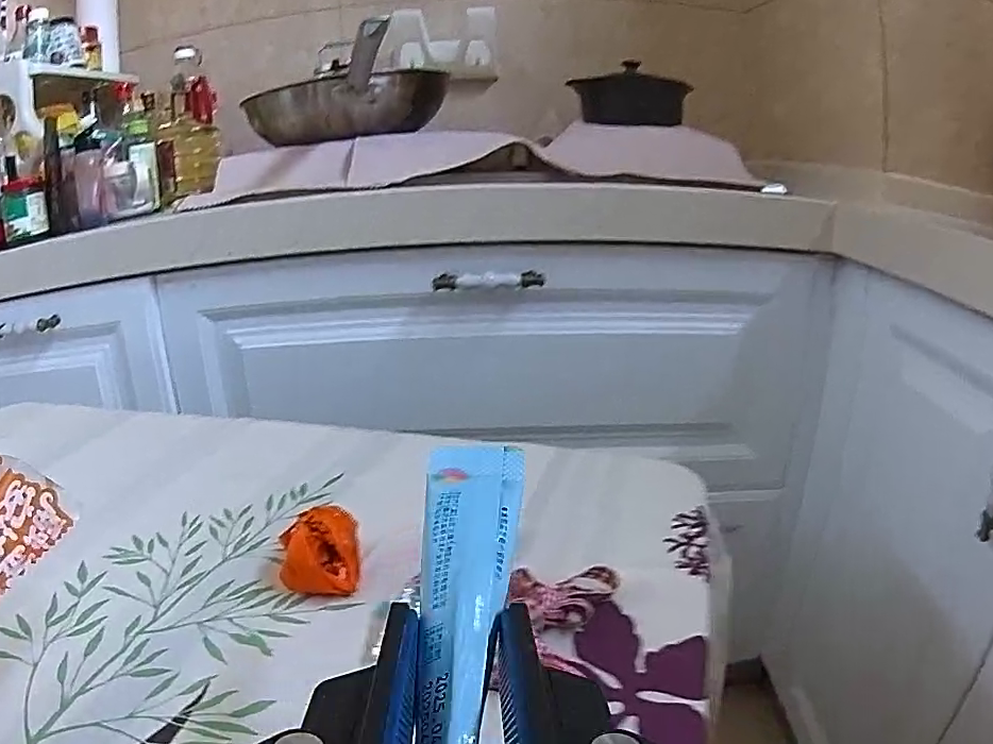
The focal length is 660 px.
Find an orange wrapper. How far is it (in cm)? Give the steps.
Location: (319, 565)
Edges: (320, 506), (320, 594)
Apparent size = 594 − 506 = 88 px
Real size ≈ 4.4 cm
Distance = focal length × real size / apparent size = 660 × 4.4 / 88 = 33.0 cm
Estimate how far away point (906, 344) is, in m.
0.54
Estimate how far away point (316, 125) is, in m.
0.80
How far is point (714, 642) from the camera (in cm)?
29.0
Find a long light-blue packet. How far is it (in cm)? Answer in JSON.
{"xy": [472, 493], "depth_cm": 14.3}
